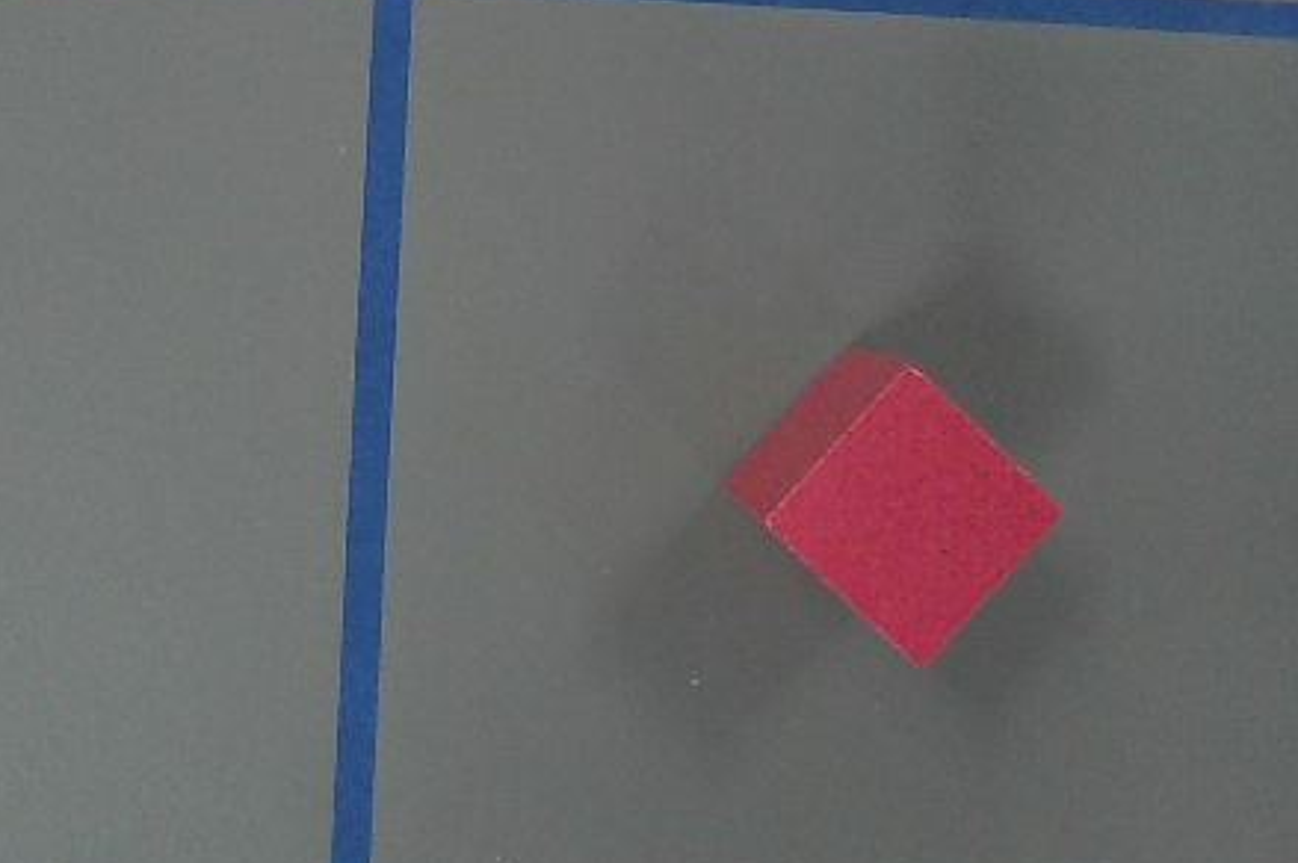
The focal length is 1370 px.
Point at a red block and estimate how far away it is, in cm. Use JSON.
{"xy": [876, 480], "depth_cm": 31.1}
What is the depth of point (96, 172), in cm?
34.6
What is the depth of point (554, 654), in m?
0.354
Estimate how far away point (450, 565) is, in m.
0.352
